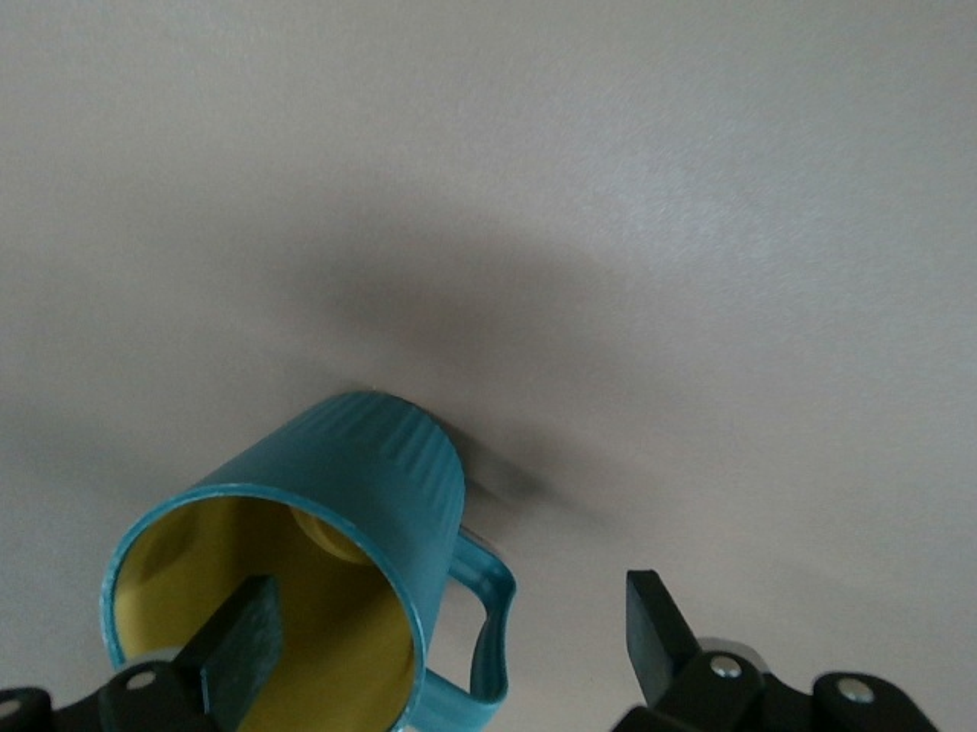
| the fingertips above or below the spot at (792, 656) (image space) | above |
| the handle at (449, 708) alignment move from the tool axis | left by 0.1 inches / down by 1.7 inches |
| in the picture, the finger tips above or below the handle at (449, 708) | above |
